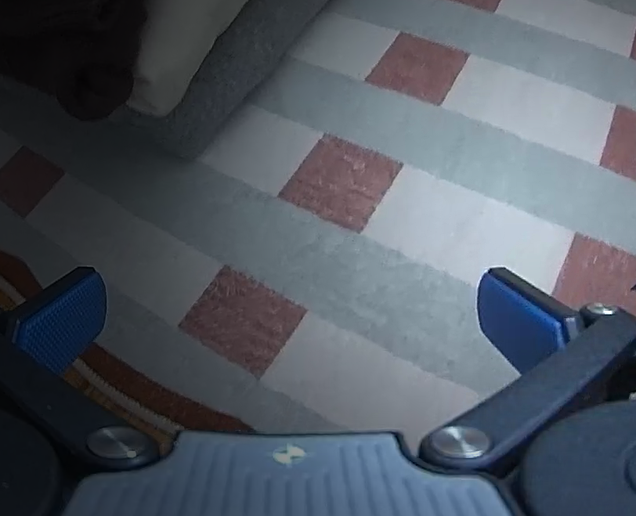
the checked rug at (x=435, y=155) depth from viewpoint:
43.7 centimetres
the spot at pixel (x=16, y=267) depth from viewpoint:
42.0 centimetres
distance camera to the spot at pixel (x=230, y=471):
6.5 centimetres
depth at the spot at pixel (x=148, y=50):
36.4 centimetres
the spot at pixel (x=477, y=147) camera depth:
43.6 centimetres
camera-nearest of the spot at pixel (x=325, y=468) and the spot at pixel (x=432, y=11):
the spot at pixel (x=325, y=468)
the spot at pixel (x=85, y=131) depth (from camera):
48.3 centimetres
